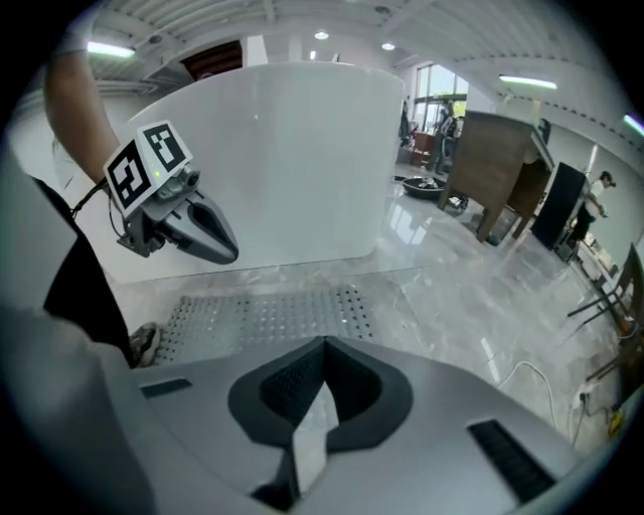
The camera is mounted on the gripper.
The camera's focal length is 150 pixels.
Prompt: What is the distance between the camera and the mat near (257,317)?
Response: 411 mm

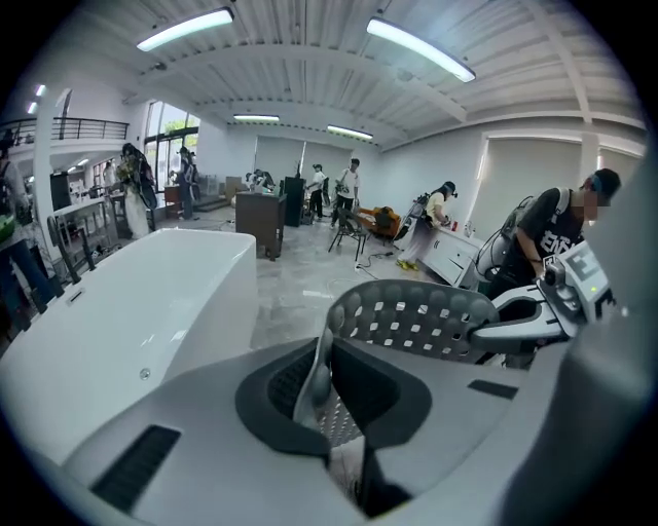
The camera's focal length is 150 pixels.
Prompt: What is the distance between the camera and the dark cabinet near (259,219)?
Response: 1565 mm

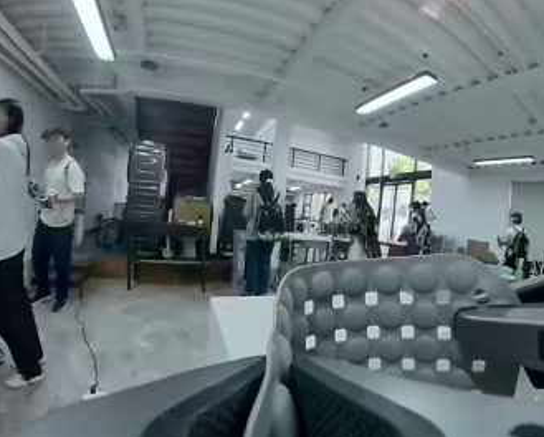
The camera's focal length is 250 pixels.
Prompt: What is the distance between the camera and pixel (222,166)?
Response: 4039 mm

